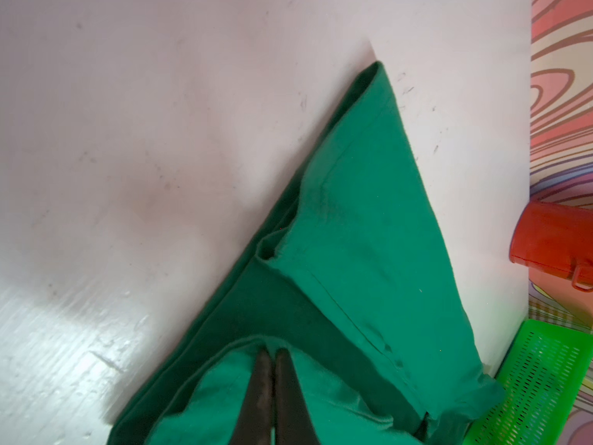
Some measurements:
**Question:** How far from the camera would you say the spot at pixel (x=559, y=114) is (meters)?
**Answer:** Maybe 0.341m.

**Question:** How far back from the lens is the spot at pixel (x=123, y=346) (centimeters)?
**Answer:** Its depth is about 10.0cm.

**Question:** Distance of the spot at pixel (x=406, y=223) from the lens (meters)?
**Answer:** It's roughly 0.193m from the lens.

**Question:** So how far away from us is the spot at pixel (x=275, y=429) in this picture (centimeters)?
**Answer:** Looks like 6.4cm.

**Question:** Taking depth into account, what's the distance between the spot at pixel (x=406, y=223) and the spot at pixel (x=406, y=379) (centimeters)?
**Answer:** Straight line: 16.1cm.

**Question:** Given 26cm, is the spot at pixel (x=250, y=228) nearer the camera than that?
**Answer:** yes

